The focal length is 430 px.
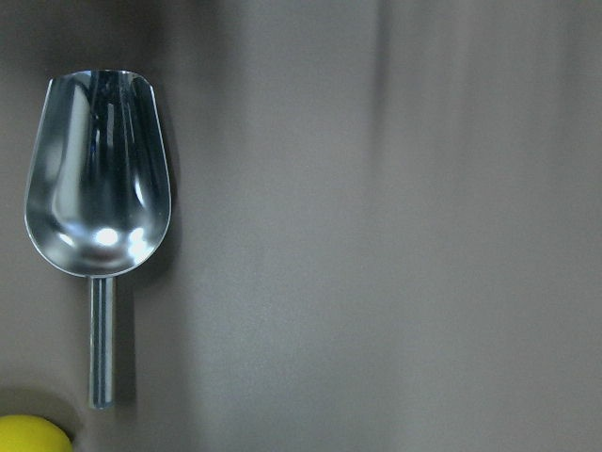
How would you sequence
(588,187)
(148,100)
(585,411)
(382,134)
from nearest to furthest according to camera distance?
(148,100) → (382,134) → (588,187) → (585,411)

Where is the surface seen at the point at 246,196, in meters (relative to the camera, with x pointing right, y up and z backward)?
(-0.044, 0.022, -0.343)

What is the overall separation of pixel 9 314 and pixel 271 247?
8.39 inches

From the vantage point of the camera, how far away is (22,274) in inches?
13.32

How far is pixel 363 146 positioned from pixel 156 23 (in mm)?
178

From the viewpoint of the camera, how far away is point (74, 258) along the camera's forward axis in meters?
0.30

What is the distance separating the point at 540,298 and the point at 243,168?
281 mm

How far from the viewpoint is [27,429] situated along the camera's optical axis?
330 millimetres

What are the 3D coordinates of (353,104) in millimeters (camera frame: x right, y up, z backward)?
(40, 93, -337)

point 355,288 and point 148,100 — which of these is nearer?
point 148,100

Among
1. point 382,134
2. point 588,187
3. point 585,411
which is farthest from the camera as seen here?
point 585,411

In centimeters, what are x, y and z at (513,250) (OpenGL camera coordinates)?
(18.0, -2.3, -37.2)

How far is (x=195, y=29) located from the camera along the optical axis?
31.8 cm

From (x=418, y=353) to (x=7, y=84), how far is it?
387mm

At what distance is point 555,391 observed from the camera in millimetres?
402

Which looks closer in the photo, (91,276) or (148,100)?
(91,276)

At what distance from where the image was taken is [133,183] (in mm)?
313

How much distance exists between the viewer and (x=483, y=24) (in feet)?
1.10

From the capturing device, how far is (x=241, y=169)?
339 millimetres

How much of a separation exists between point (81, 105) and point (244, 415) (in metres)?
0.28

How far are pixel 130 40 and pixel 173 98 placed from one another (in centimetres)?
5.0

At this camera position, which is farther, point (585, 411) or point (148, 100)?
point (585, 411)

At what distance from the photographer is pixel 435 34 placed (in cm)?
33.3
